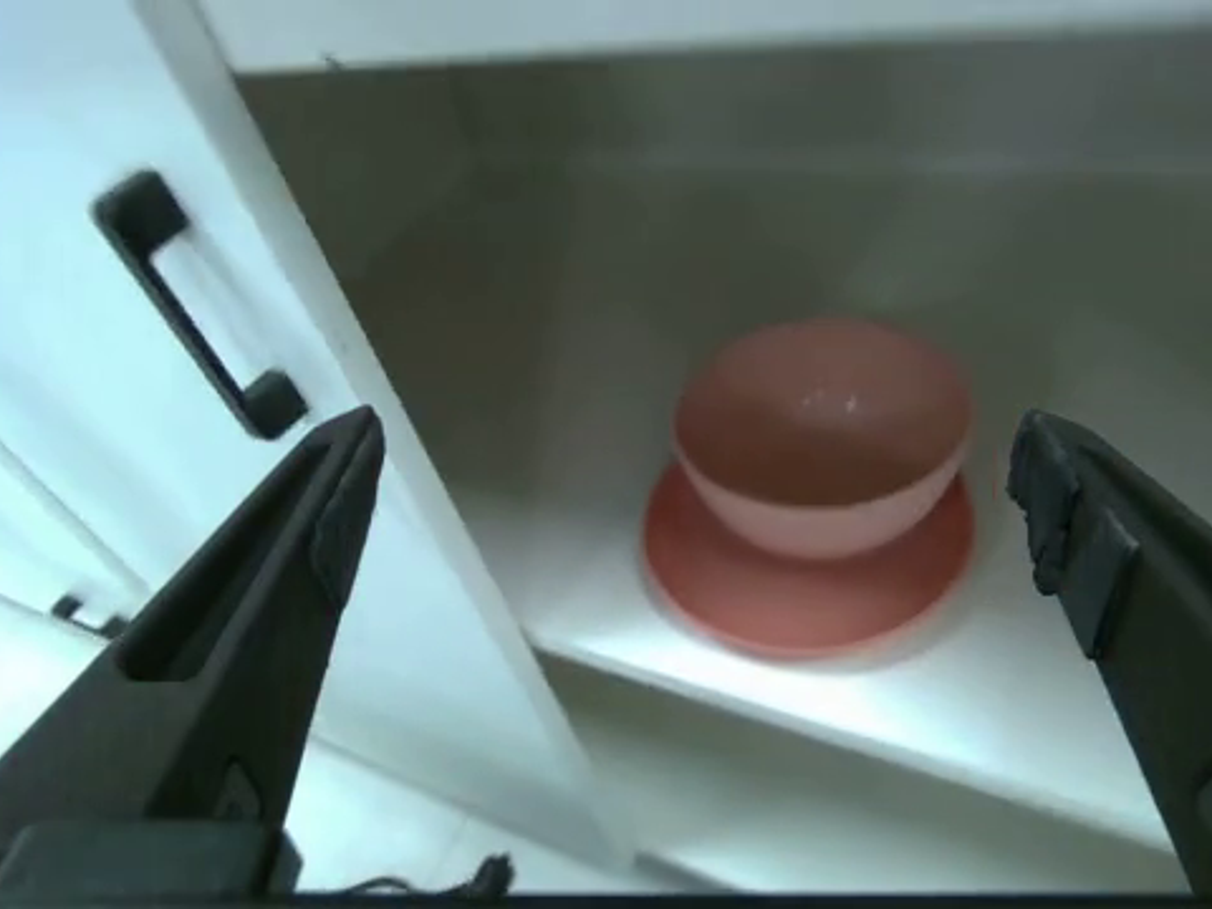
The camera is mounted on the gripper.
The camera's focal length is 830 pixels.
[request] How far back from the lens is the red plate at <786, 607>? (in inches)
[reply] It's roughly 14.6 inches from the lens.
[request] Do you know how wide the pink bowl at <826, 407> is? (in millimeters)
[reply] About 128 millimeters across.
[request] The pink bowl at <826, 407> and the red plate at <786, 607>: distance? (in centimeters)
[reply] The distance is about 11.2 centimeters.
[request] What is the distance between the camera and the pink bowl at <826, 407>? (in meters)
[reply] It's about 0.425 meters away.
